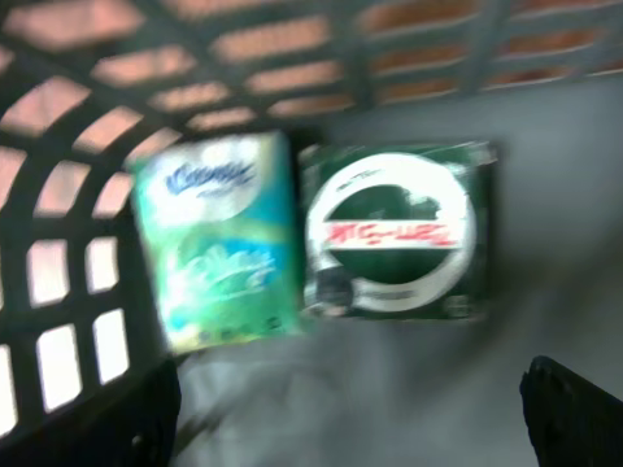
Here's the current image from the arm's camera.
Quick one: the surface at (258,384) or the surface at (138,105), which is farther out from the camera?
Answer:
The surface at (258,384)
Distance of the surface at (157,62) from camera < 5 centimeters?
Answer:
Nope
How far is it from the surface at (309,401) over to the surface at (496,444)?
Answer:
7.8 centimeters
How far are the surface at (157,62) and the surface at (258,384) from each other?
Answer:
13.2 centimeters
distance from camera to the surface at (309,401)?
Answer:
17.9 centimeters
